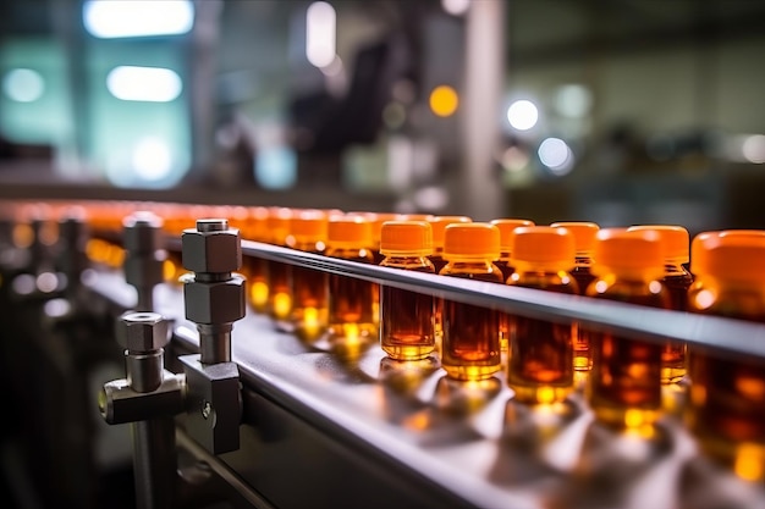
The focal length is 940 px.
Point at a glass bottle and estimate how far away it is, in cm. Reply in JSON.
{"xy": [616, 353], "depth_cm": 31.1}
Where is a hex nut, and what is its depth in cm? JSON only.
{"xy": [215, 300], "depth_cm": 36.0}
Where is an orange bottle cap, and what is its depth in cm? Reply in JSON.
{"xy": [628, 253], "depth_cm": 30.5}
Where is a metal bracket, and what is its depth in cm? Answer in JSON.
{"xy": [213, 404], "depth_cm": 34.8}
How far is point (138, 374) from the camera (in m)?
0.370
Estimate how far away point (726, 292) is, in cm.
29.4
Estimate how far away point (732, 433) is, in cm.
28.7
